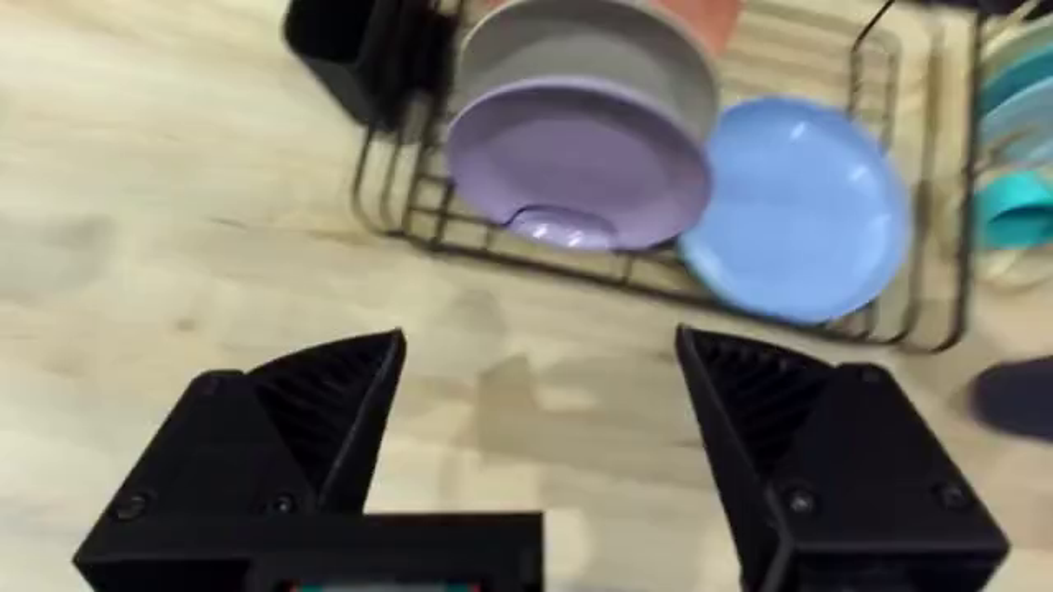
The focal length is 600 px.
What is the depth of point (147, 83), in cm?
48.4
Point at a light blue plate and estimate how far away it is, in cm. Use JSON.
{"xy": [795, 244], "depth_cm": 46.2}
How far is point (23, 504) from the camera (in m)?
0.428
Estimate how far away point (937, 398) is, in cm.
47.1
